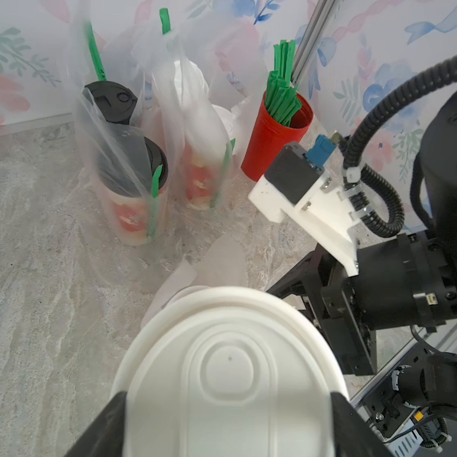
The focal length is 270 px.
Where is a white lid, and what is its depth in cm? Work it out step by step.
Location: (229, 373)
Opposite edges: (112, 387), (345, 387)
Size in pixels = 345 − 112 = 233 px
Actual size ≈ 7.8 cm
Distance = focal length × actual size ÷ size in pixels = 270 × 7.8 ÷ 233 = 9.0 cm
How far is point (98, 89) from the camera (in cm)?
37.1
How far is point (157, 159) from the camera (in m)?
0.357
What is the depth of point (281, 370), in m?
0.092
